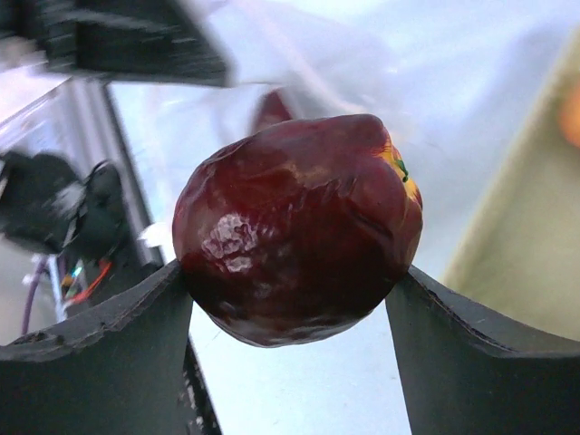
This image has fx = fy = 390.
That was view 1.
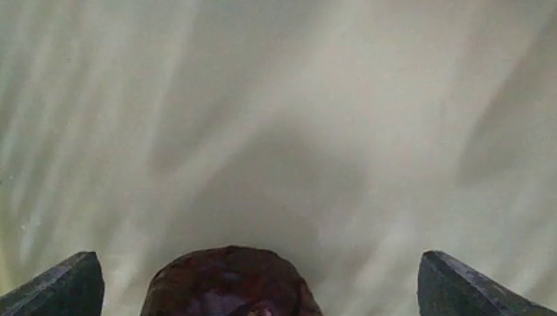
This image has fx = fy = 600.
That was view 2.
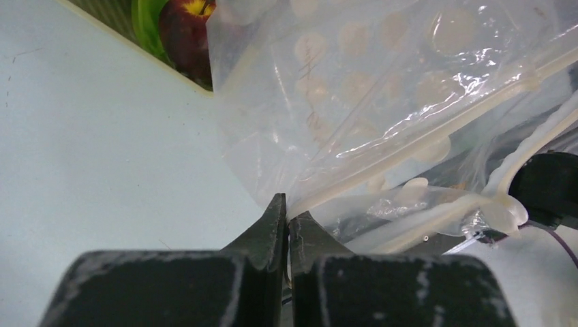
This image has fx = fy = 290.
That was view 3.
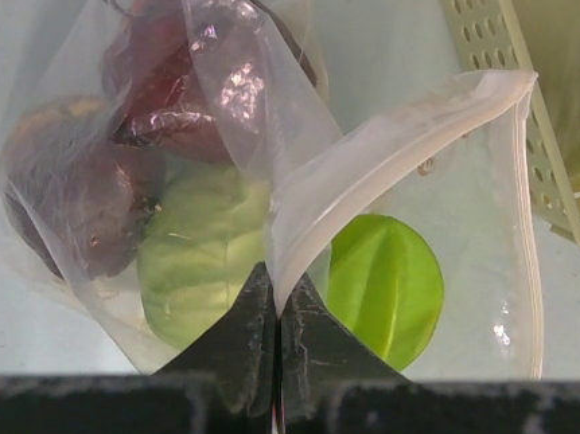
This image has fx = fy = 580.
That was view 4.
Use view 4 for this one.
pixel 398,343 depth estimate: 22.7 cm.
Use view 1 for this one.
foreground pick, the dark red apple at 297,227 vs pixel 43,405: Pixel 43,405.
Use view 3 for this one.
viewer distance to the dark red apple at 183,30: 24.1 cm.
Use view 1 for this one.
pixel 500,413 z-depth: 6.5 cm.
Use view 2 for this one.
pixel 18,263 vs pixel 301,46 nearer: Pixel 301,46.
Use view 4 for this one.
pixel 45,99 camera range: 29.5 cm.
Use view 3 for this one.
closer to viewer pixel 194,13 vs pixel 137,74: Pixel 194,13.
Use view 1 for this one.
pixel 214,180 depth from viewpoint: 11.4 cm.
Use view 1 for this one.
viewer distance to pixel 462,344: 7.9 cm.
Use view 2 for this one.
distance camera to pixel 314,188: 16.7 cm.
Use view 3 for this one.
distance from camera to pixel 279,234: 9.5 cm.
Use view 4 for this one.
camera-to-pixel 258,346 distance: 9.2 cm.
